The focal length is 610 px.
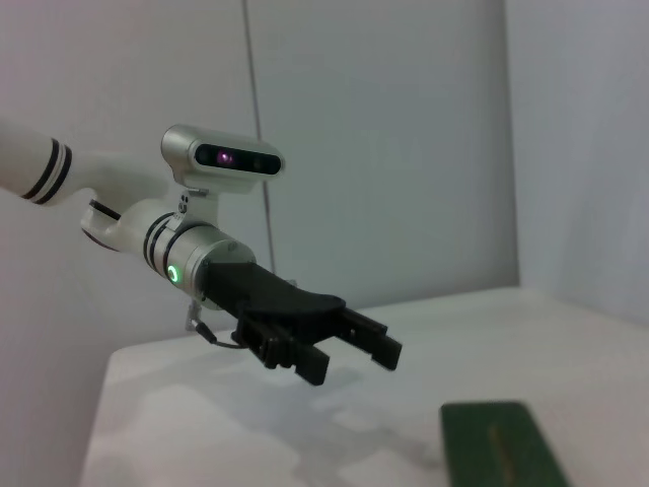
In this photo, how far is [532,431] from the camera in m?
0.484

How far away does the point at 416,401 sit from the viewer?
0.594 meters

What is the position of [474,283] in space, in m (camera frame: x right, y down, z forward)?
(0.226, 0.061, 0.975)

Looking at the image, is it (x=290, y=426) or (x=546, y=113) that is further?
(x=546, y=113)

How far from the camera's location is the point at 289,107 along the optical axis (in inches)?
32.16

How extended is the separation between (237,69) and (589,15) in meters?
0.425

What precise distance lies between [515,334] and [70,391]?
22.93 inches

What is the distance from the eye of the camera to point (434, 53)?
2.850ft

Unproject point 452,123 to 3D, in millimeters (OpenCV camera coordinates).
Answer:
(178, -179, 902)

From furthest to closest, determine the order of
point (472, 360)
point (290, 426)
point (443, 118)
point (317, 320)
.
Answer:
point (443, 118) > point (472, 360) > point (290, 426) > point (317, 320)

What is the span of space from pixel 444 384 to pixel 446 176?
0.381m

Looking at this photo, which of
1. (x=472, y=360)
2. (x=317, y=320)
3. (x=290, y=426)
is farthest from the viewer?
(x=472, y=360)

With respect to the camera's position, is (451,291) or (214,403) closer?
(214,403)

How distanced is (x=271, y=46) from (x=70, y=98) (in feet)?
0.829

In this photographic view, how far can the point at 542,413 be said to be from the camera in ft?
1.779

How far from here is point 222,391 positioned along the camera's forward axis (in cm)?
64.9

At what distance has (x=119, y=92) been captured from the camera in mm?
749

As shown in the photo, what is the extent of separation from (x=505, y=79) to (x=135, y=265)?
1.924 feet

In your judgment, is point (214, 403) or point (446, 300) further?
point (446, 300)

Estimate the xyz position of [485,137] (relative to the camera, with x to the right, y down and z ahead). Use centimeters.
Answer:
(23.1, -16.2, 92.5)

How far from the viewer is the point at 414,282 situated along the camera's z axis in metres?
0.940

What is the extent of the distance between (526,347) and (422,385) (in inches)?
6.11

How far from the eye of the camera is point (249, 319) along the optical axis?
1.265ft
